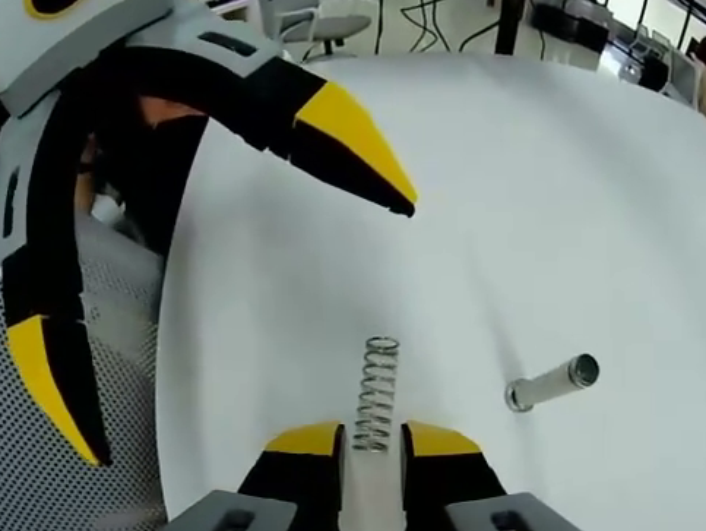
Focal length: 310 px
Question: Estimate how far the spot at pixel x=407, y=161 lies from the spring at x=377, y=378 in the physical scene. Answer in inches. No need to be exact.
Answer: roughly 6 inches

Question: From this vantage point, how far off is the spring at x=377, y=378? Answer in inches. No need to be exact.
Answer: roughly 5 inches

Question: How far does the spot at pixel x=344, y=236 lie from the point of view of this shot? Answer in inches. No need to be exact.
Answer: roughly 7 inches

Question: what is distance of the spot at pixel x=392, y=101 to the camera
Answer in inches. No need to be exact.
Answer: roughly 10 inches

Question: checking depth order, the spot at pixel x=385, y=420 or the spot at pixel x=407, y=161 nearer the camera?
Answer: the spot at pixel x=385, y=420

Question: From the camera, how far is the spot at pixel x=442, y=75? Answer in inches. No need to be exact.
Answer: roughly 12 inches

